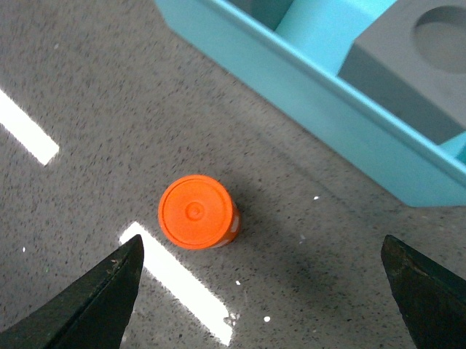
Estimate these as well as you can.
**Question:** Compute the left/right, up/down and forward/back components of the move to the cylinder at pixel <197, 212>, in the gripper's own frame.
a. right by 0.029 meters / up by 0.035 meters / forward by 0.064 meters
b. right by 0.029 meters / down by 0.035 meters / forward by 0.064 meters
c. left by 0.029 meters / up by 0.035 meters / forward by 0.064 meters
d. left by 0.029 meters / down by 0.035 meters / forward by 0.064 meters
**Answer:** d. left by 0.029 meters / down by 0.035 meters / forward by 0.064 meters

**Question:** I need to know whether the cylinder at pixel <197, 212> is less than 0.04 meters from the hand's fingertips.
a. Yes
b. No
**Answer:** b. No

